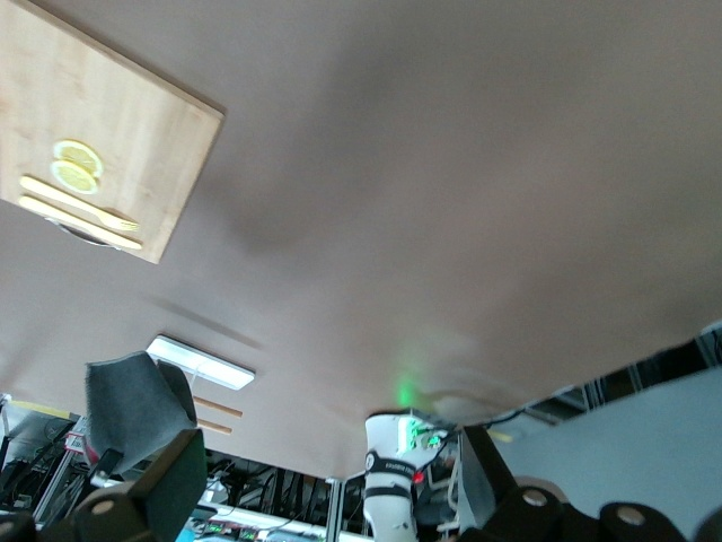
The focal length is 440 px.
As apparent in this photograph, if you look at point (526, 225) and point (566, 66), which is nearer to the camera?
point (566, 66)

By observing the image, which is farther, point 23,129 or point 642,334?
point 642,334

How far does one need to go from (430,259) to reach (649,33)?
1.234 feet

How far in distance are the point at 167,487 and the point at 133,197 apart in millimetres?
591

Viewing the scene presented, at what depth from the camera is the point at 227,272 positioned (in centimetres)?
75.3

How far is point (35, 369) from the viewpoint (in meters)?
1.162

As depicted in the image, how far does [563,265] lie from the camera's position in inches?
25.92

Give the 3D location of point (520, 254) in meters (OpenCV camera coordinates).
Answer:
(0.234, -0.027, 0.651)

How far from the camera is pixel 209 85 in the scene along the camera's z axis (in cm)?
49.5

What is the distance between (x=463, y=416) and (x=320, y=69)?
92.2 centimetres

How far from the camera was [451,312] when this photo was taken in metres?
0.775

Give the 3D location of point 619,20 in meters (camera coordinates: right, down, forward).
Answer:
(0.240, -0.236, 0.405)

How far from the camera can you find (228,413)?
123.1 centimetres

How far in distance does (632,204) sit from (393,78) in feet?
1.149

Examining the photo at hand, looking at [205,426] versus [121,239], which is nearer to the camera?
[121,239]

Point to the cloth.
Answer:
[133,405]

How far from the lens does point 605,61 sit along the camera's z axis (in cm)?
43.3

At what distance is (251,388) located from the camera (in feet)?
3.653
